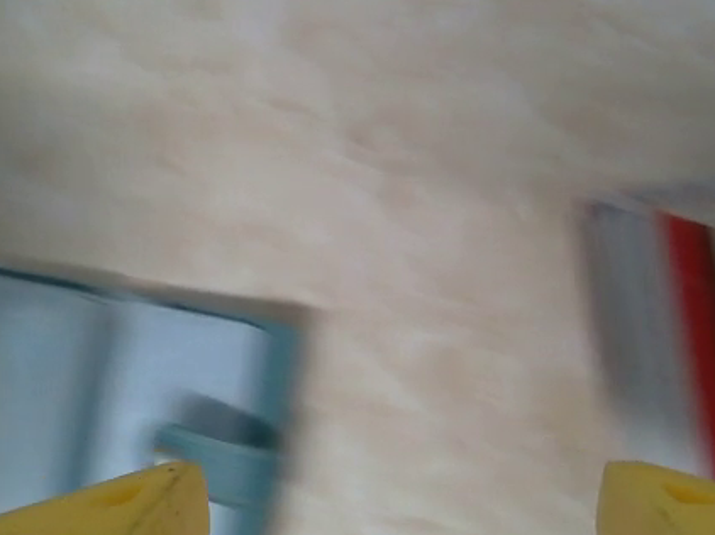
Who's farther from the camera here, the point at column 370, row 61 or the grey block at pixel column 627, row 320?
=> point at column 370, row 61
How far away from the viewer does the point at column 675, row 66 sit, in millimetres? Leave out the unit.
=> 230
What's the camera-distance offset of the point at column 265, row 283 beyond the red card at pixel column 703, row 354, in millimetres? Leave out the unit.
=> 50
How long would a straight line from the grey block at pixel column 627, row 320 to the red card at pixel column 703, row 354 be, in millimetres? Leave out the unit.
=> 26
